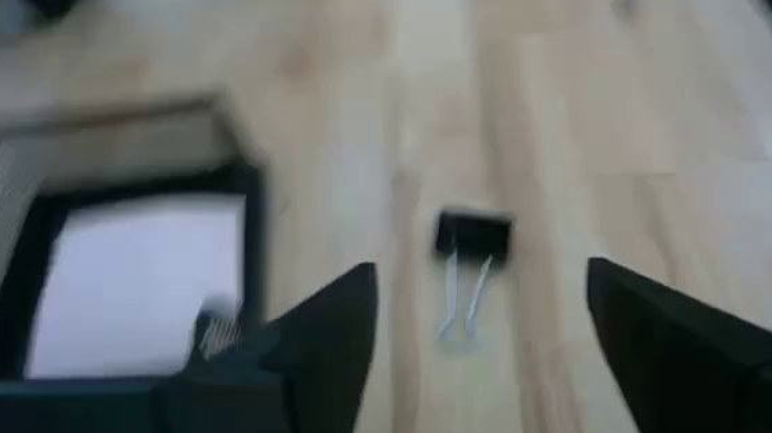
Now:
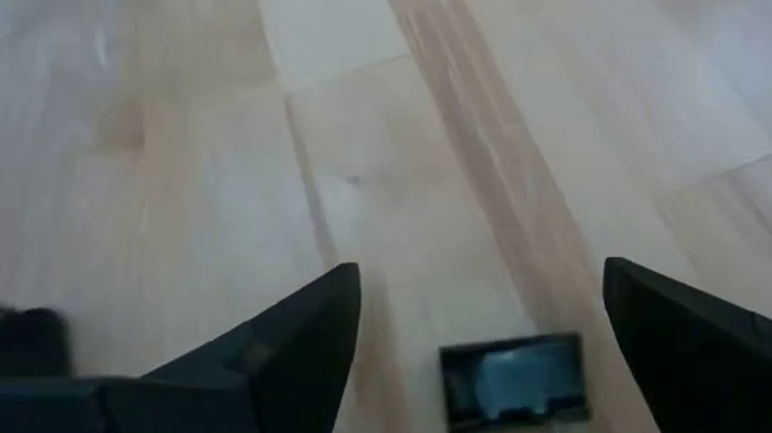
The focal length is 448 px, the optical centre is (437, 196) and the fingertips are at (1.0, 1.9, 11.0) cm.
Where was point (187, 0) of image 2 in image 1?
[349, 1]
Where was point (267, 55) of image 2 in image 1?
[388, 44]
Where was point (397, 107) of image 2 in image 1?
[455, 94]
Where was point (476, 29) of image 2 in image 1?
[518, 62]
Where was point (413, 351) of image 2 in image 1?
[426, 213]
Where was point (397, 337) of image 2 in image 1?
[420, 206]
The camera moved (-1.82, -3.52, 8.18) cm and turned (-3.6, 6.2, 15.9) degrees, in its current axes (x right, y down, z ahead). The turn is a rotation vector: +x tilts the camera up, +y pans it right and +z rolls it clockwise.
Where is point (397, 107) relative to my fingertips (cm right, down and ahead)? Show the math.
Same point in image 1: (455, 94)
Lens distortion: small
With the camera's turn undone = (455, 94) rotated by (3.6, -6.2, -15.9) degrees = (374, 69)
Disparity in y = 69 - 107 = -38 px
Pixels from centre = 69 - 196 = -127 px
Depth = (focal length · move down - pixels from centre · move ahead) / disparity = (448 · (-3.52) - (-127) · 8.18) / (-38) = (-1576.96 - (-1038.86)) / (-38) = -538.1 / (-38) = 14.2 cm
Right of the camera = (x - centre x) · depth / focal length = (397 - 437) · 14.2 / 448 = -1.3 cm
Down from the camera = (y - centre y) · depth / focal length = (107 - 196) · 14.2 / 448 = -2.8 cm
From the fingertips = (right, down, depth) - fingertips = (-1.3, -2.8, 14.2) - (1.0, 1.9, 11.0) = (-2.3, -4.7, 3.2) cm
If I closed now, would that point be between the fingertips? no
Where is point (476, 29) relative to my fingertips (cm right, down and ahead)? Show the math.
Same point in image 1: (518, 62)
Lens distortion: small
With the camera's turn undone = (518, 62) rotated by (3.6, -6.2, -15.9) degrees = (427, 22)
Disparity in x = 427 - 476 = -49 px
Pixels from centre = 427 - 437 = -10 px
Depth = (focal length · move right - pixels from centre · move ahead) / disparity = (448 · (-1.82) - (-10) · 8.18) / (-49) = (-815.36 - (-81.8)) / (-49) = -733.56 / (-49) = 15.0 cm
Right of the camera = (x - centre x) · depth / focal length = (476 - 437) · 15.0 / 448 = 1.3 cm
Down from the camera = (y - centre y) · depth / focal length = (29 - 196) · 15.0 / 448 = -5.6 cm
From the fingertips = (right, down, depth) - fingertips = (1.3, -5.6, 15.0) - (1.0, 1.9, 11.0) = (0.3, -7.5, 4.0) cm
If I closed now, would that point be between the fingertips? no
